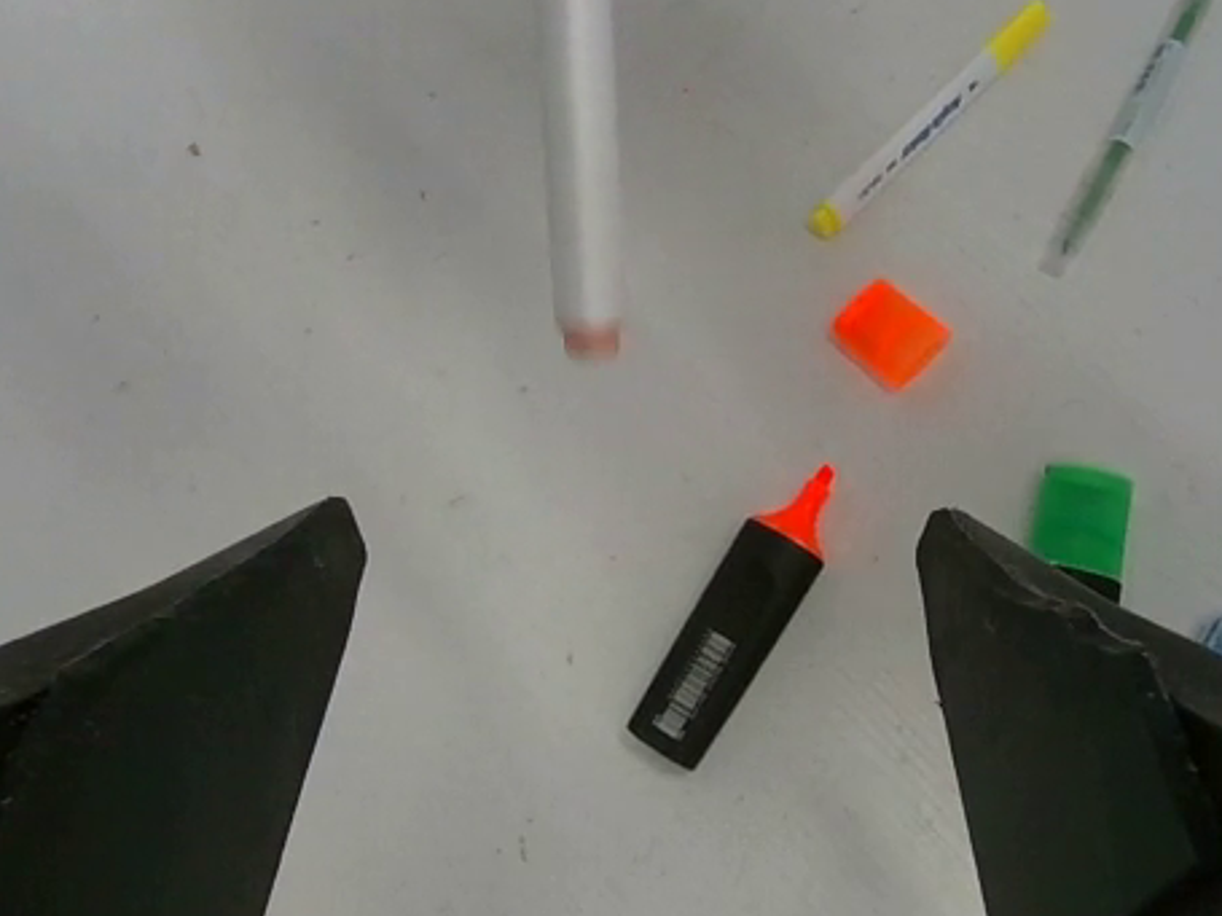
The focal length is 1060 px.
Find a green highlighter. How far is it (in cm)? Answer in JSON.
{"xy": [1083, 517], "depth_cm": 30.7}
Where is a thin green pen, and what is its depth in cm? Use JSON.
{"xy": [1137, 119], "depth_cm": 36.5}
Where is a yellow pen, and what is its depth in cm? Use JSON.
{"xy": [1016, 38], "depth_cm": 38.4}
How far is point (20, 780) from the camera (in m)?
0.074
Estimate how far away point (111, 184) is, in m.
0.430
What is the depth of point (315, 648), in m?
0.134
